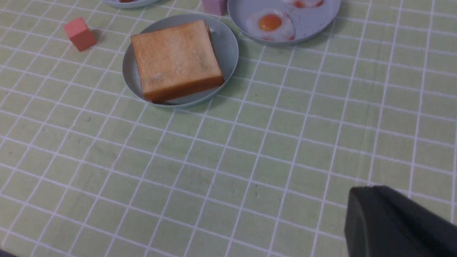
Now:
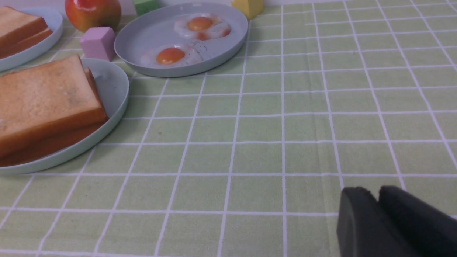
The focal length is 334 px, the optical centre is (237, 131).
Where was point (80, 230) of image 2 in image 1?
[207, 154]
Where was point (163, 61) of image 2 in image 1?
[263, 26]
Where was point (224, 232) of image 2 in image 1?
[291, 175]
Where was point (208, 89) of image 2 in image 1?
[295, 62]
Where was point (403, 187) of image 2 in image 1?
[411, 174]
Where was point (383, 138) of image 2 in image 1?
[413, 134]
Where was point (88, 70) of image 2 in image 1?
[208, 28]
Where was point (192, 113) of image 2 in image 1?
[280, 82]
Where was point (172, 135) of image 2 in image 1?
[265, 98]
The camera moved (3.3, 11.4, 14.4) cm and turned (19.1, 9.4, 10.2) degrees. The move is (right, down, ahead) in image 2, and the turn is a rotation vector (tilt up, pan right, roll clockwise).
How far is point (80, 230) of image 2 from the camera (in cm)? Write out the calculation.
Match in image 1: (207, 154)
Lens distortion: small
With the camera's turn undone = (207, 154) rotated by (-19.1, -9.4, -10.2) degrees = (161, 286)
Shift in x = 161 - 80 = 81 px
Pixels from centre = 161 - 237 = -76 px
Depth = (focal length × move right - pixels from centre × move ahead) / shift = (334 × 3.3 - (-76) × 14.4) / 81 = (1102.2 - (-1094.4)) / 81 = 2196.6 / 81 = 27.1 cm
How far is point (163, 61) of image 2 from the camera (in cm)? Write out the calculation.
Match in image 1: (263, 26)
Lens distortion: small
With the camera's turn undone = (263, 26) rotated by (-19.1, -9.4, -10.2) degrees = (199, 142)
Shift in y = 142 - 61 = 81 px
Pixels from centre = 142 - 131 = 11 px
Depth = (focal length × move down - pixels from centre × move ahead) / shift = (334 × 11.4 - 11 × 14.4) / 81 = (3807.6 - 158.4) / 81 = 3649.2 / 81 = 45.1 cm
